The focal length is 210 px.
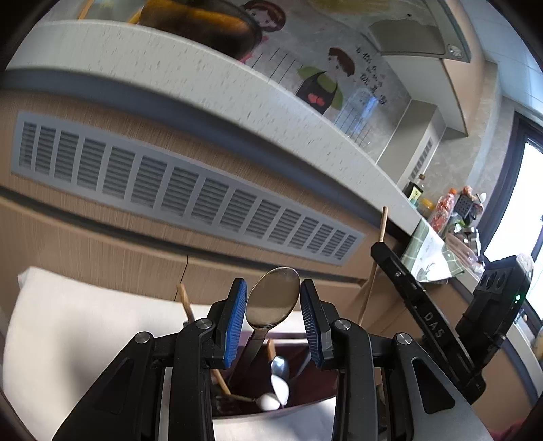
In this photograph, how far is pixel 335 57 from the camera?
0.63 meters

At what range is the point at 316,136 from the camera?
20.8cm

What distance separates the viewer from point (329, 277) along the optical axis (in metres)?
0.43

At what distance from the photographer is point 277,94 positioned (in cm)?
16.8

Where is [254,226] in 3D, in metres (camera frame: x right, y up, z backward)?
(-0.024, 0.004, -0.274)

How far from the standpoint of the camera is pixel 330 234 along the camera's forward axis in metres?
0.34

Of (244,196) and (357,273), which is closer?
(244,196)

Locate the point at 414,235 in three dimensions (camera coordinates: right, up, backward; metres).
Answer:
(0.339, -0.014, -0.415)

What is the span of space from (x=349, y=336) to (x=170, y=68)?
216 millimetres

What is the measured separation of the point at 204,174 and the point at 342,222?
0.23m

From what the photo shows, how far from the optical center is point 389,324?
2.432 feet

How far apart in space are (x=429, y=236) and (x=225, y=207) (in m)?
0.54

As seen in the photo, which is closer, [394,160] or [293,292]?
[293,292]

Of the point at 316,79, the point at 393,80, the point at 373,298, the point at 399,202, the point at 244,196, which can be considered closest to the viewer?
the point at 244,196

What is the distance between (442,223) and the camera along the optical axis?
75.3 cm

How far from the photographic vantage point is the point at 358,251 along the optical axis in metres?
0.40

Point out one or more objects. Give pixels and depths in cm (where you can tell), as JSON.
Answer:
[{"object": "metal spoon", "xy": [273, 303], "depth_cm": 12.0}, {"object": "maroon holder", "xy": [305, 395]}]

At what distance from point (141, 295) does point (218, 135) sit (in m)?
0.26
